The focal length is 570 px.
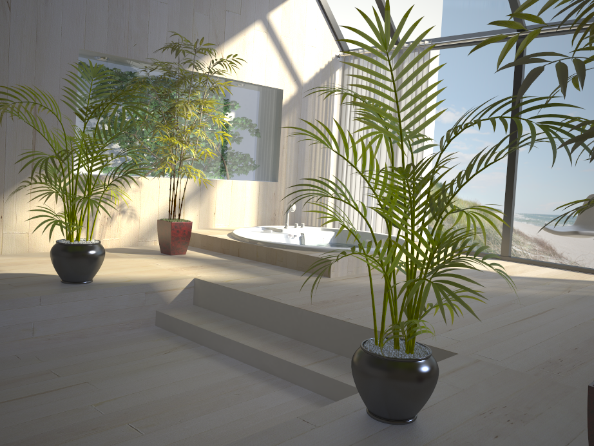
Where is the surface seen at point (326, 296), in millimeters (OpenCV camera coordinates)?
(174, 424, 3344)

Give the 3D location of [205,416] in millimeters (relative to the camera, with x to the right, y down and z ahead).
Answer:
(-360, 758, 2274)

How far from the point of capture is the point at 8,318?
9.36 feet

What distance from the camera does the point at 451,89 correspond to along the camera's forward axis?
14698 mm

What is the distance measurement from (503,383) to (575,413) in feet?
0.89

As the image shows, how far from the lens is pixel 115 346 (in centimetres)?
305

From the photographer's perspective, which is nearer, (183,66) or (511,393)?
(511,393)

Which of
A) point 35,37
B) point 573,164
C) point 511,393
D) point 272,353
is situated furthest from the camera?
point 573,164

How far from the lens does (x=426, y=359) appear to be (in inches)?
65.0

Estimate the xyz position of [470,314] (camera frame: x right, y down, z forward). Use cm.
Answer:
(94, 49, 311)

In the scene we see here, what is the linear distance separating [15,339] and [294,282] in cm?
162

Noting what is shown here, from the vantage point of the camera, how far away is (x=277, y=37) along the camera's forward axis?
5771 mm

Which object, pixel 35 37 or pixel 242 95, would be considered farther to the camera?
pixel 242 95

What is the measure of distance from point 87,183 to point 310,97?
3.47 metres

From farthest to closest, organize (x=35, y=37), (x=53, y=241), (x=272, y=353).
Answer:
(x=53, y=241), (x=35, y=37), (x=272, y=353)

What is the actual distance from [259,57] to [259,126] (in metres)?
0.69

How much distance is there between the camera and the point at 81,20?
431cm

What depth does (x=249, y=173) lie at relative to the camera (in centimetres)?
576

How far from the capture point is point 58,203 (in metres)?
4.35

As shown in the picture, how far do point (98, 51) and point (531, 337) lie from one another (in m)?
3.69

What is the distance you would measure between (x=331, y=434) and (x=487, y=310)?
1882mm

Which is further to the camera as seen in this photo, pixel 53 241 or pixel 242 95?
pixel 242 95

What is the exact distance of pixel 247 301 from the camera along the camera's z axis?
330 centimetres
